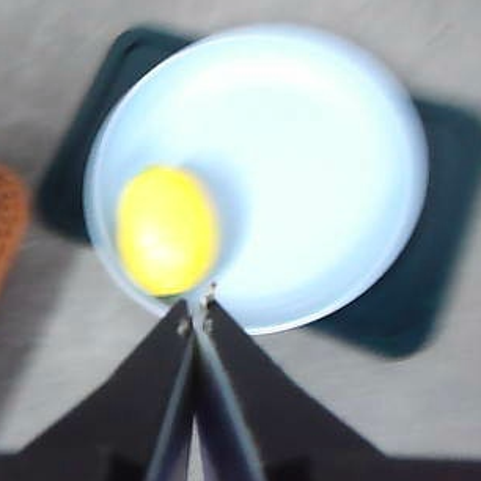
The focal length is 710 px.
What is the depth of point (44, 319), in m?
0.45
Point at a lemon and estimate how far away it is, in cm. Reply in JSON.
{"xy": [168, 222], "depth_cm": 39.0}
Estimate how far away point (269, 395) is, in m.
0.09
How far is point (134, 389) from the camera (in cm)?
9.4
